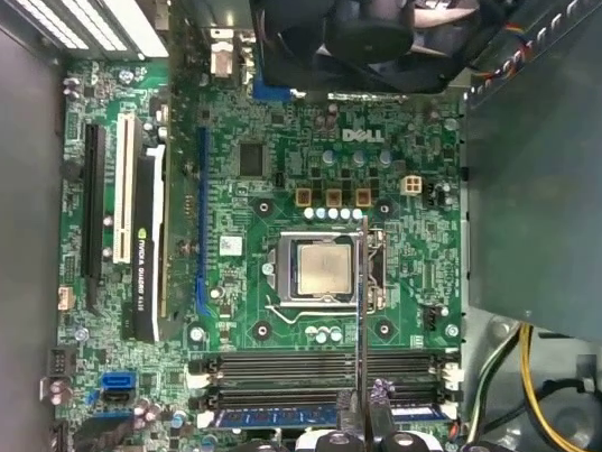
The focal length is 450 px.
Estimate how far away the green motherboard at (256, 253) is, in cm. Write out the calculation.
Actual size: about 24.3 cm
Endpoints: (61, 240), (459, 267)
Size in the image = sqrt((459 - 61)^2 + (267 - 240)^2) = 399 px
Depth = focal length * actual size / size in the image = 450 * 24.3 / 399 = 27.4 cm
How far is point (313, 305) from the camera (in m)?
0.270
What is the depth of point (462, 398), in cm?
26.3
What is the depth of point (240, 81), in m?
0.274
